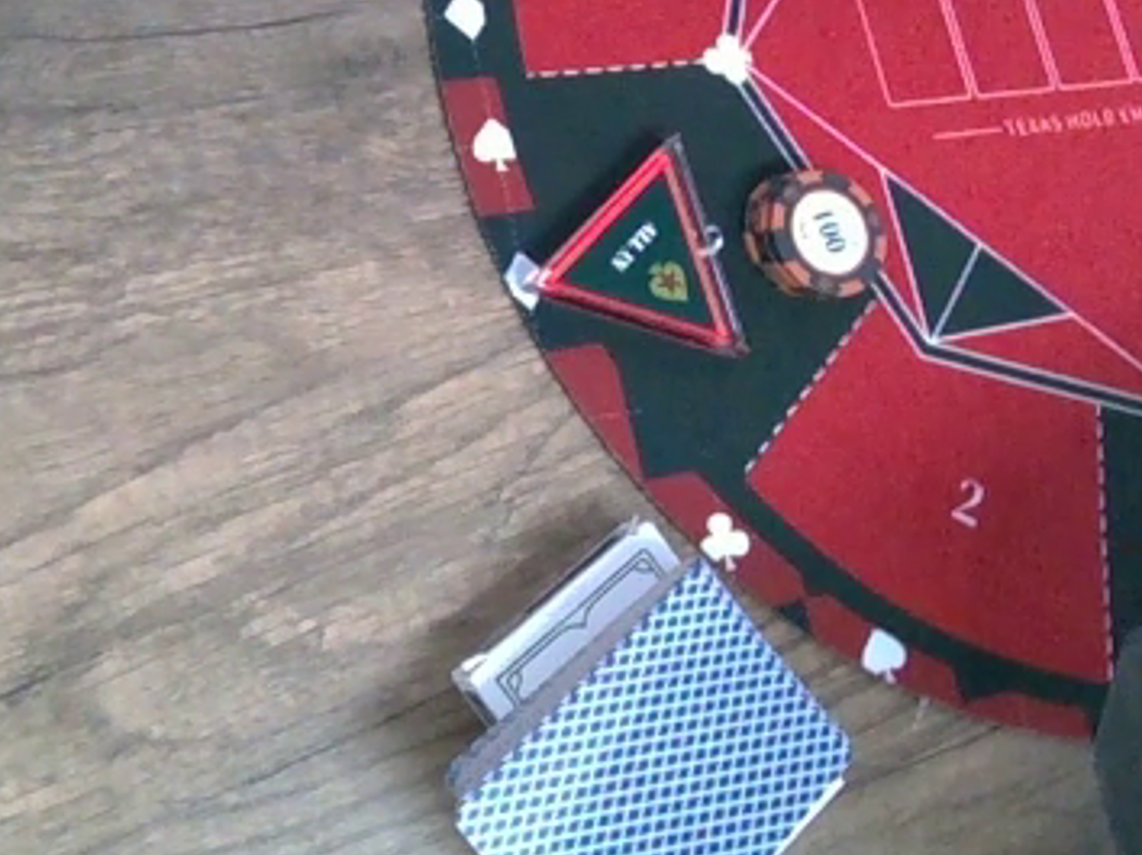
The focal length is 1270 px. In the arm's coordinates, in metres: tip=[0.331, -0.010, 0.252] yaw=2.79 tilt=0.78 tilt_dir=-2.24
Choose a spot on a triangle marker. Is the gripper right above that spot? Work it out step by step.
Triangle marker: pixel (650, 240)
Where the gripper would land: (236, 671)
Gap right in the picture ≈ 0.114 m
Gap up in the picture ≈ 0.121 m
Picture right, in the arm's axes = (cos(yaw), sin(yaw)) = (cos(2.79), sin(2.79)) = (-0.939, 0.344)
Picture up, in the arm's axes = (-sin(yaw), cos(yaw)) = (-0.344, -0.939)
Move = gap right * picture right + gap up * picture up = 0.114 * (-0.939, 0.344) + 0.121 * (-0.344, -0.939) = (-0.149, -0.074) m
Goal = tip + move = (0.331, -0.010) + (-0.149, -0.074) = (0.182, -0.084) m
Length of the move = sqrt((-0.149)^2 + (-0.074)^2) = 0.166 m
Lined up (within 0.02 m)? 0.166 >= 0.02, so no
